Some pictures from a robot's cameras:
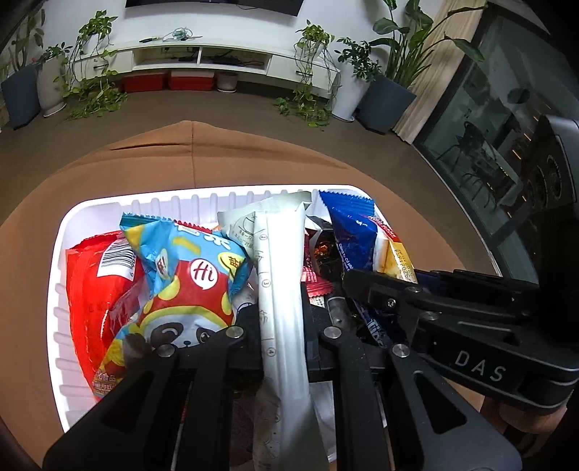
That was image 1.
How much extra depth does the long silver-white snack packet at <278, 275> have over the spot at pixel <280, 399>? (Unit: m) around 0.034 m
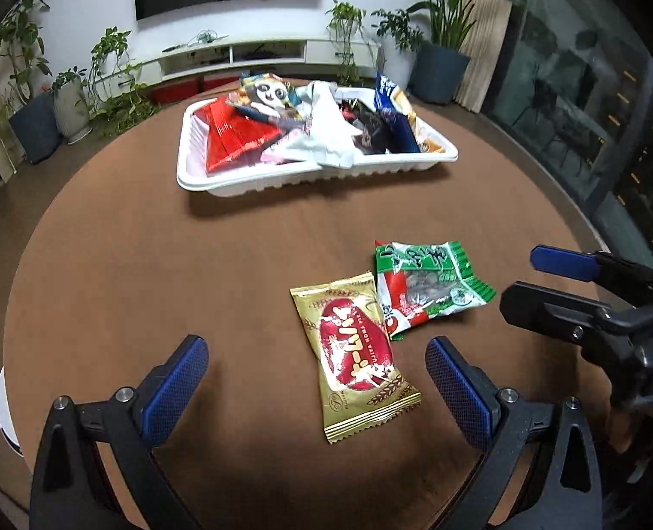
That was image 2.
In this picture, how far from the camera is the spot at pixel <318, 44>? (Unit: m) around 1.444 m
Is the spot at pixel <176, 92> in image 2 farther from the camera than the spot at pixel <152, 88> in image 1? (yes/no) yes
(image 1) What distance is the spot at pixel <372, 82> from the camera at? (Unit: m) around 1.730 m
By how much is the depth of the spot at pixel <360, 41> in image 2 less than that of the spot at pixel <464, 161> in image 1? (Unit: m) 0.545 m
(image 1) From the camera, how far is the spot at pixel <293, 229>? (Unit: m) around 0.112 m
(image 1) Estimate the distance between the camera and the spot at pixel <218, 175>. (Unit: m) around 0.228 m
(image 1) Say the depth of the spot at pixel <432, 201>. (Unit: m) around 1.649 m
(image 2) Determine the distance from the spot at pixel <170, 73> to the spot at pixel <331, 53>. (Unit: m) around 1.237 m
